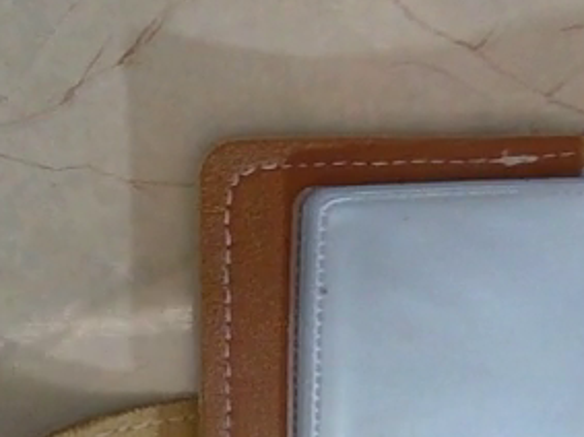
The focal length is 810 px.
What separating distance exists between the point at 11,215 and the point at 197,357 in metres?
0.034

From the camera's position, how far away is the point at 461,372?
12.4cm

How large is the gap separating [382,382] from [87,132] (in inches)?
2.19

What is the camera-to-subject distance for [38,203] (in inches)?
4.40

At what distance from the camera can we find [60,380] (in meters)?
0.122

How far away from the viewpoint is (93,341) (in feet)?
0.395

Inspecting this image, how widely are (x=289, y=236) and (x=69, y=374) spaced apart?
38 millimetres

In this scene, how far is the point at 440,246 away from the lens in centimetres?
11.7

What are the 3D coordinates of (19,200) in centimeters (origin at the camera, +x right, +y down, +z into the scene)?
(-3.5, -0.2, 11.1)

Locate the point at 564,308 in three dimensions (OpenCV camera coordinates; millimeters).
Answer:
(43, 14, 123)

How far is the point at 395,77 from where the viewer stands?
11.5cm

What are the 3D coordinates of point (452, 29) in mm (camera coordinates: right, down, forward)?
(23, -27, 114)

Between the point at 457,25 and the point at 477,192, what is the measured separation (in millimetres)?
24

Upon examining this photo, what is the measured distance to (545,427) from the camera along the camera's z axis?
0.130 meters

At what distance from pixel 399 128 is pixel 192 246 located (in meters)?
0.034

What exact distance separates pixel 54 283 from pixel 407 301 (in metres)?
0.049

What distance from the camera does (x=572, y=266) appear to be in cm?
12.1

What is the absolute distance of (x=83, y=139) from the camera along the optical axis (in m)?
0.110
